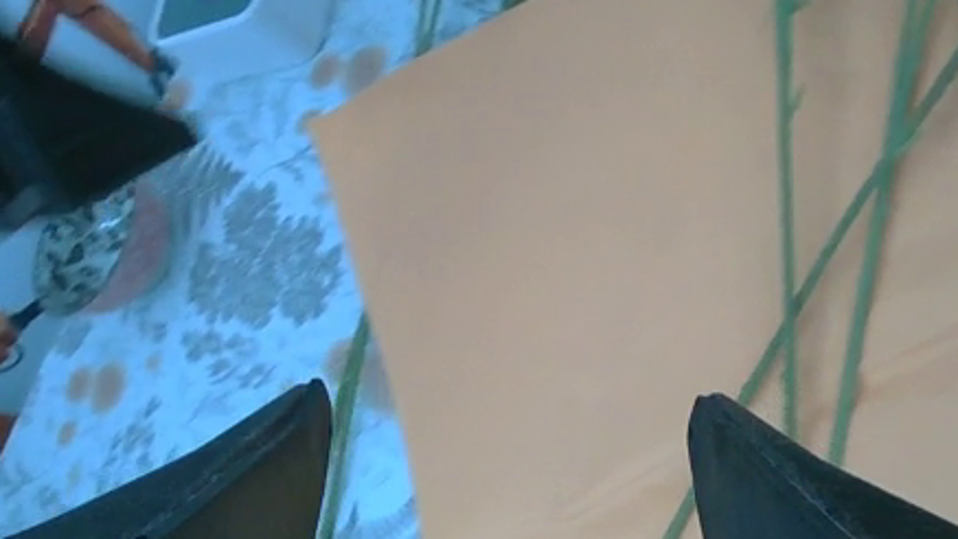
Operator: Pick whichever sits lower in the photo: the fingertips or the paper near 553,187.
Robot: the fingertips
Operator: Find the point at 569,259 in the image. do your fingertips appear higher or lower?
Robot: lower
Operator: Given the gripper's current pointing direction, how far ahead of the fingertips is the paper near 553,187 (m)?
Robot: 0.264 meters
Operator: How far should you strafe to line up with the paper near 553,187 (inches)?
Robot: right 0.8 inches
